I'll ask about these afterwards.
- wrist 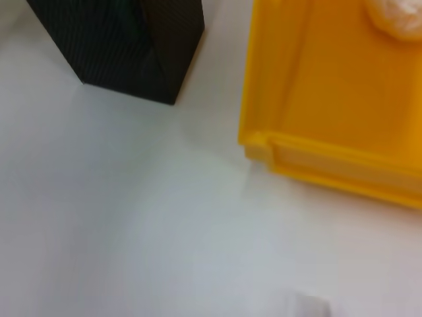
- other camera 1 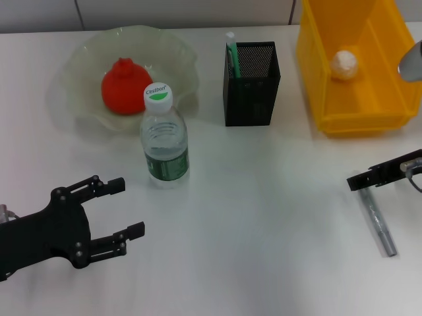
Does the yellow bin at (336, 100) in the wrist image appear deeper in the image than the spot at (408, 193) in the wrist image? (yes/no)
Yes.
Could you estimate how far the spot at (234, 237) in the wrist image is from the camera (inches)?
Approximately 9.3 inches.
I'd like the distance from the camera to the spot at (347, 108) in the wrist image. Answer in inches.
Approximately 10.3 inches.
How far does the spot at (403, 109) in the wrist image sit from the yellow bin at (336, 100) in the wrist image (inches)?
Approximately 1.6 inches.
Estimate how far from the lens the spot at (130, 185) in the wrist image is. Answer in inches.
Approximately 10.0 inches.
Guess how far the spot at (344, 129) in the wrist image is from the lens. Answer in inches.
Approximately 10.0 inches.
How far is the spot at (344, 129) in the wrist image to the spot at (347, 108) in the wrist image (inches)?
Approximately 0.6 inches.
